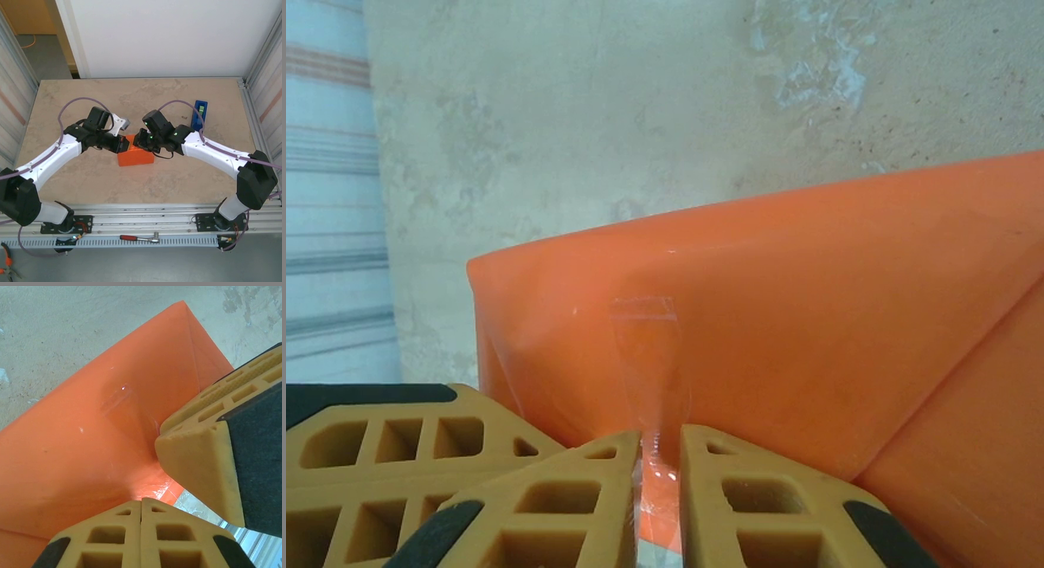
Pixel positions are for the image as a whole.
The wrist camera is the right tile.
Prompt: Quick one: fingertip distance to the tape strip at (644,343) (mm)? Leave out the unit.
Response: 22

